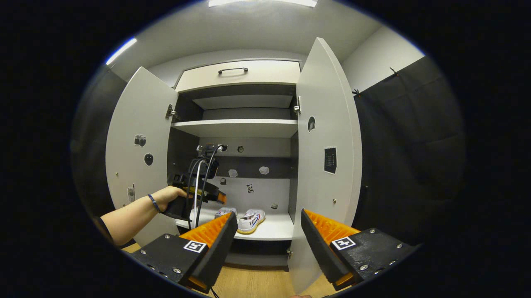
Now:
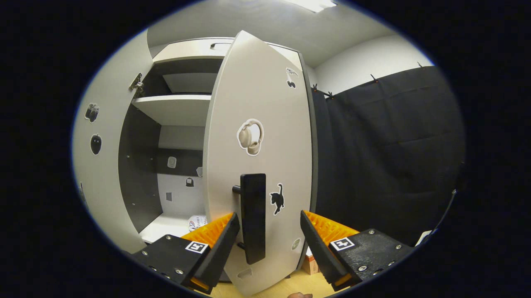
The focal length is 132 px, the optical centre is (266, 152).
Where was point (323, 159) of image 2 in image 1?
hidden
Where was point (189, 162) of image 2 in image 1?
[223, 166]
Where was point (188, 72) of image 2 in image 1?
[211, 96]
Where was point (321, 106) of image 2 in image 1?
hidden
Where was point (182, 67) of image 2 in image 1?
[204, 94]
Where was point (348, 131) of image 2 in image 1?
[376, 131]
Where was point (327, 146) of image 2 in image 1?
hidden
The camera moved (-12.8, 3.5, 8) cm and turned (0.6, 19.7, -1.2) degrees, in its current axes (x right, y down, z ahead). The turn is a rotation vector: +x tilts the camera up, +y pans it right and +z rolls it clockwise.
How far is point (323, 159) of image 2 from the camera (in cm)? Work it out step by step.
In image 1: hidden, so can't triangulate
Depth by eye: about 94.8 cm
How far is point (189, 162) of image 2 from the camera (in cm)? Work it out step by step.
In image 1: (223, 166)
Lens distortion: too large to triangulate
Depth by eye: about 49.4 cm
